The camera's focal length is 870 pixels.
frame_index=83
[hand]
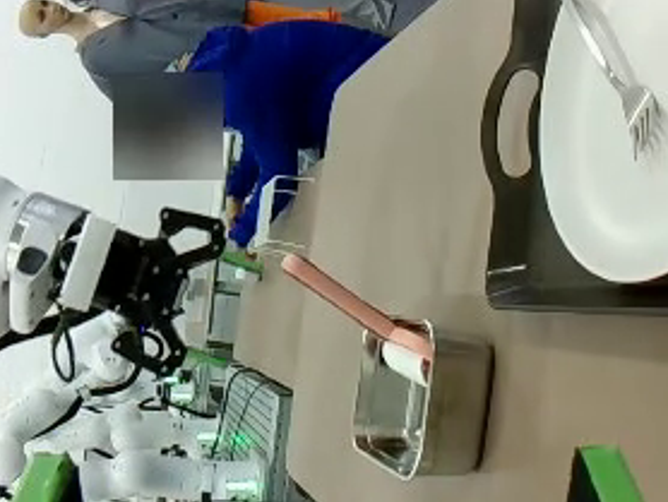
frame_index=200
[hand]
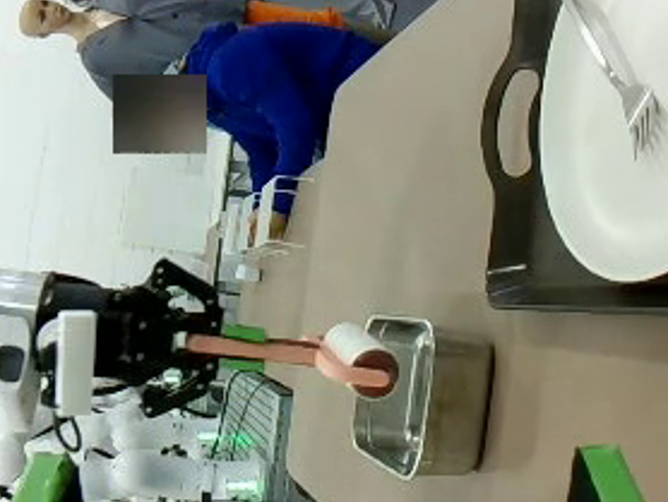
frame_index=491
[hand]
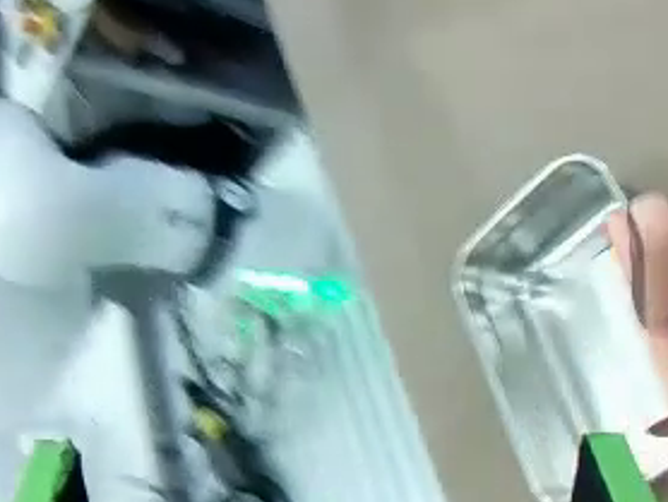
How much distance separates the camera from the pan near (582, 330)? roughly 0.52 m
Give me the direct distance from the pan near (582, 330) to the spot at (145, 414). roughly 0.84 m
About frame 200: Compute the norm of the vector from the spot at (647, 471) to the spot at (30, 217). roughly 4.18 m
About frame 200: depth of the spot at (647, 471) roughly 0.46 m
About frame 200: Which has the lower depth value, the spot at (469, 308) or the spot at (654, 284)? the spot at (654, 284)
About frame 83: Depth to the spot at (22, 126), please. roughly 4.23 m
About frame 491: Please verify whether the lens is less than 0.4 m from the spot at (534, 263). no
